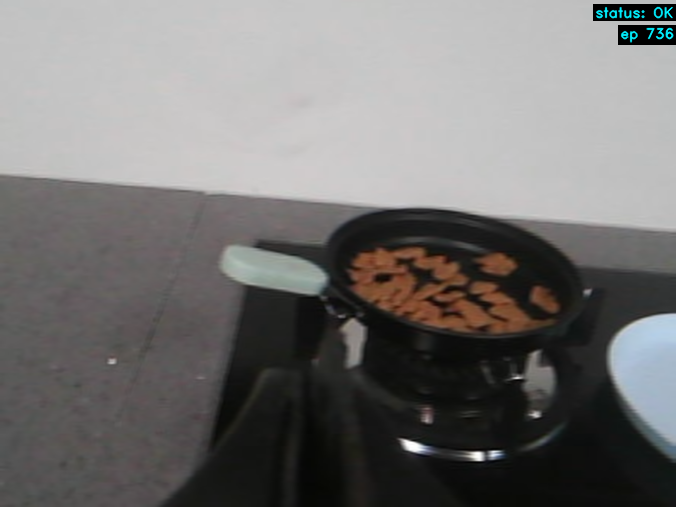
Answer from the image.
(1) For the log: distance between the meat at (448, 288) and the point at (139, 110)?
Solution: They're about 38.5 centimeters apart.
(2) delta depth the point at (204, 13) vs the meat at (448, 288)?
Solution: I'd say 18.0 centimeters.
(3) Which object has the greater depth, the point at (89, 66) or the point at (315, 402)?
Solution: The farther one is the point at (89, 66).
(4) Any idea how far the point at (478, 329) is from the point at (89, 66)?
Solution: roughly 46.1 centimeters
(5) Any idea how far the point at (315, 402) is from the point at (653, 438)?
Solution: Approximately 40.4 centimeters.
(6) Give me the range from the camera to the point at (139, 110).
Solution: Roughly 72.2 centimeters from the viewpoint.
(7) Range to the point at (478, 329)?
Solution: 45.3 centimeters, roughly.
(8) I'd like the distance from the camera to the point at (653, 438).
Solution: It's about 46.2 centimeters away.
